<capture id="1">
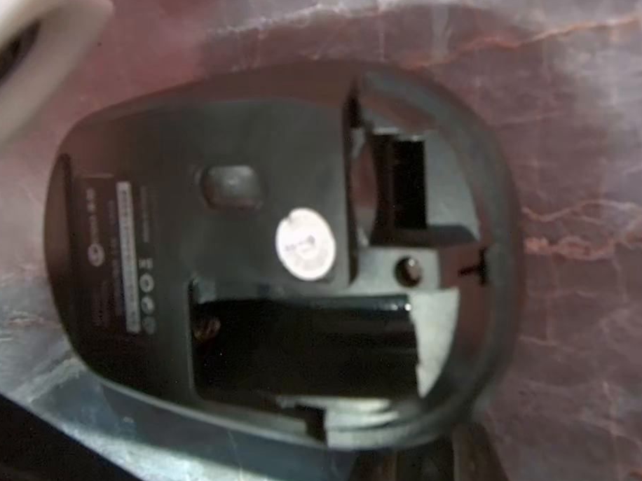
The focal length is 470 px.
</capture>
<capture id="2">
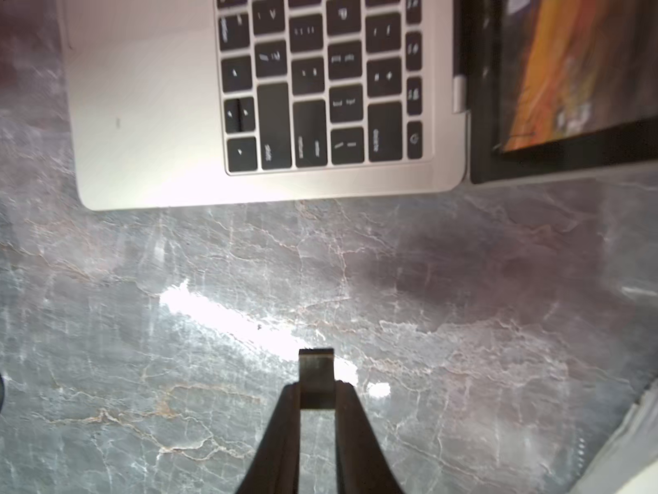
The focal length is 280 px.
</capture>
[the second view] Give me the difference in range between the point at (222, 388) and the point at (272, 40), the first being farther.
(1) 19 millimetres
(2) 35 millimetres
(2)
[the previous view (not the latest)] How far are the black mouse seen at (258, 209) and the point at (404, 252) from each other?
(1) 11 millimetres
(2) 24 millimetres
(2)
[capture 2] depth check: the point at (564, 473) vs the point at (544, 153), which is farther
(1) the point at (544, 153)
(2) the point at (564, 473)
(2)
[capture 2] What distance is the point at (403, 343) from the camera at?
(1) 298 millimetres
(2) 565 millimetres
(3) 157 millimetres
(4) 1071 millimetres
(3)
